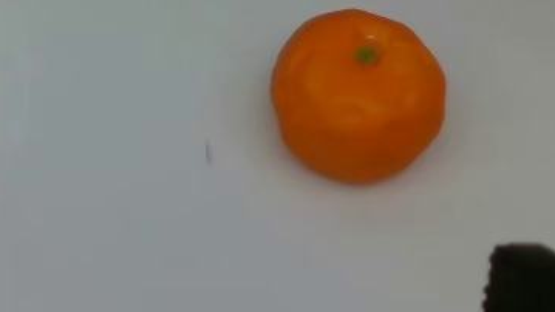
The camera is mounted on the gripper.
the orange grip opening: 75 mm
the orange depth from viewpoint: 392 mm
